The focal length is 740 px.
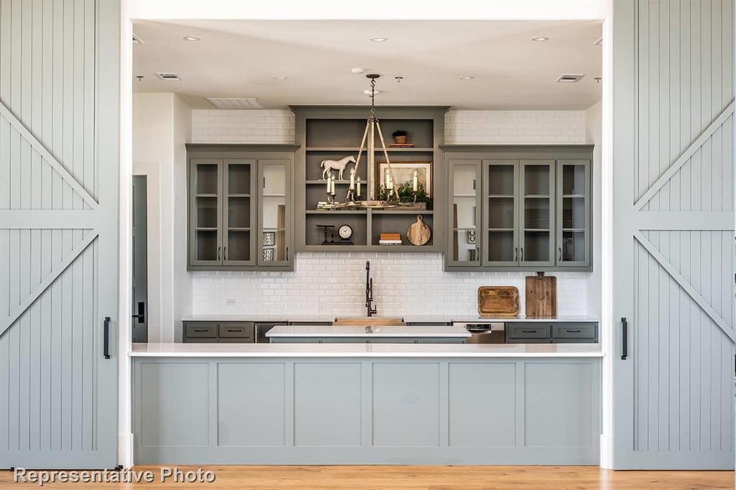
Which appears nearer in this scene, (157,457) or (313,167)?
(157,457)

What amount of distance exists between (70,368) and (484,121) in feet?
15.6

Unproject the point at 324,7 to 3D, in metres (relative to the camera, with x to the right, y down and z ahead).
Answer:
(-0.27, -1.47, 4.58)

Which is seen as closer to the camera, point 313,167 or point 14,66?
point 14,66

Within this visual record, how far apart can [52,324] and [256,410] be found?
53.4 inches

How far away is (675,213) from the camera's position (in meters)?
4.54

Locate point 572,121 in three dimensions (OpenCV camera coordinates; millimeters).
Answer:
(2093, -1262, 7562)

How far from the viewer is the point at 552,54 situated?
540cm

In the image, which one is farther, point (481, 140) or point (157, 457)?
point (481, 140)

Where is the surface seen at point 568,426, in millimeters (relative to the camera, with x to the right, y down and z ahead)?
(1270, 1148, 4672)

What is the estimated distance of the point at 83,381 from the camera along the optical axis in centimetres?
451

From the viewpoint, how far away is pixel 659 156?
457cm

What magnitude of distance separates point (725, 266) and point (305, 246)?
3980mm

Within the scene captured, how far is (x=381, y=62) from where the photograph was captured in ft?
18.5

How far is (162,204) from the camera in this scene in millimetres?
6871

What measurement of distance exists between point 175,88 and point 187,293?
2065 mm

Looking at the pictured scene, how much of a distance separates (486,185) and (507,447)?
3.20 m

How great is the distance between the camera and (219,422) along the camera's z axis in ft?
15.3

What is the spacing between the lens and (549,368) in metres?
4.69

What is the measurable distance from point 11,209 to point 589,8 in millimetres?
3766

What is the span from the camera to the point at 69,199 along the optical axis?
4.52 m
